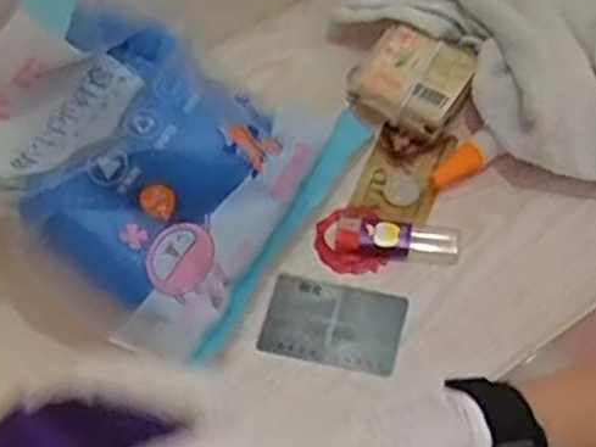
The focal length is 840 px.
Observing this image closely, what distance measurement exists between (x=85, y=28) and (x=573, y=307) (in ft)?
1.136

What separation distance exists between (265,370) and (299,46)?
0.872 ft

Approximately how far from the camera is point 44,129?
52.6 centimetres

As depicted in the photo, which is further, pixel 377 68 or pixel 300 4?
pixel 300 4

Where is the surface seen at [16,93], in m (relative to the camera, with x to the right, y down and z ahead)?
(-0.165, -0.077, 0.529)

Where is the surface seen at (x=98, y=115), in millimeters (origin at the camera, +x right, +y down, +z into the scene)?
(-120, -65, 532)

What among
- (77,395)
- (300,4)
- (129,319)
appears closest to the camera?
(77,395)

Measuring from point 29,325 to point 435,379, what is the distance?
254 mm

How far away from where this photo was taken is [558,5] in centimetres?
59.5

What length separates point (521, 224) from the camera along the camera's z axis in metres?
0.547

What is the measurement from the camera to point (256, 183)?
0.518 metres

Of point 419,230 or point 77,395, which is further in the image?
point 419,230

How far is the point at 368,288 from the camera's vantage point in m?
0.536

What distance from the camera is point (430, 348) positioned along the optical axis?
510 mm

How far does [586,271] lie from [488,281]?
0.220 feet

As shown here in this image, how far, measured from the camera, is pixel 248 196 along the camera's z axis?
51.8 cm

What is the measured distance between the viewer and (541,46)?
55.2 centimetres

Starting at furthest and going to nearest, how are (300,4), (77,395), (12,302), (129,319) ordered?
(300,4) > (12,302) > (129,319) > (77,395)

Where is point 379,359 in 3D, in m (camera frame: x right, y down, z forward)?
(0.050, 0.084, 0.509)

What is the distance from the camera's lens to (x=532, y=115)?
0.545 metres

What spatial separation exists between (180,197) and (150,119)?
1.88 inches

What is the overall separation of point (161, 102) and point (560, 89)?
25.4 cm

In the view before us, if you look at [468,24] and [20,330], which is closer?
[20,330]
